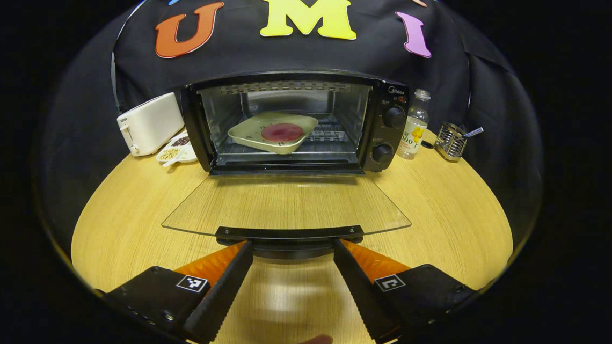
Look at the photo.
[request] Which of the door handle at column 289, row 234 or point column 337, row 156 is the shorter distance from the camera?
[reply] the door handle at column 289, row 234
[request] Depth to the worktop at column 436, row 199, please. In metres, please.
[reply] 0.257 m
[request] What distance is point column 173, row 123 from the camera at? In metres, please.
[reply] 0.412 m
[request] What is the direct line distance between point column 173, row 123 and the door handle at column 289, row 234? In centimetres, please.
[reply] 54.9 cm
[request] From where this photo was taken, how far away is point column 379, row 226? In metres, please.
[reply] 0.218 m
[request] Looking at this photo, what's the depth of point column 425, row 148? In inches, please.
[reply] 16.1 in
